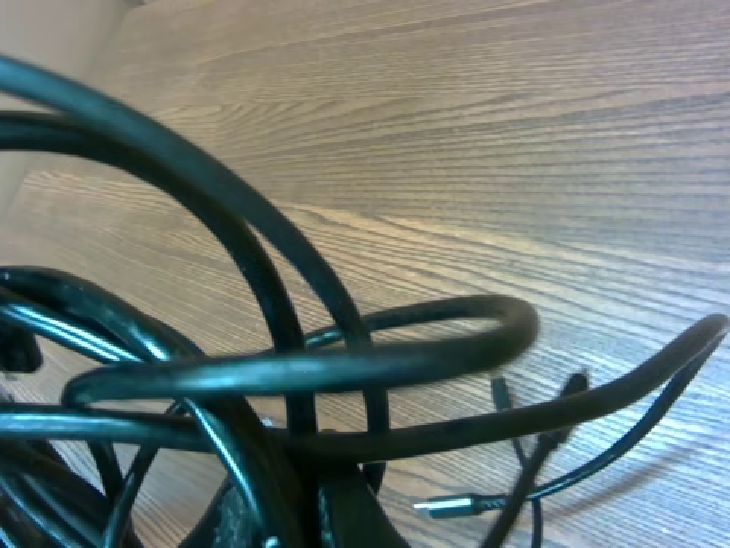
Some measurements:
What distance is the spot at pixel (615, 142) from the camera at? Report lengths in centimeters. 34.3 centimeters.
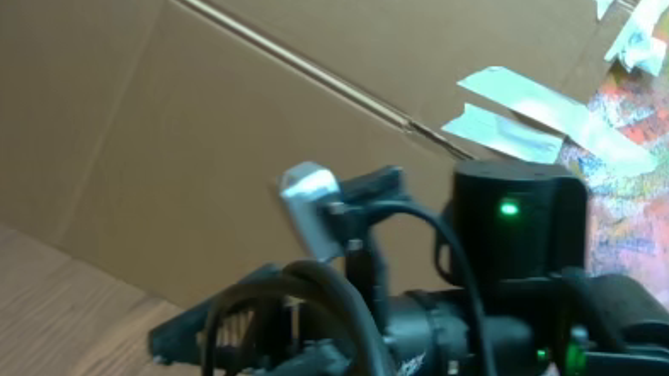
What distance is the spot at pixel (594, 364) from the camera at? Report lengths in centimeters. 25.3 centimeters.
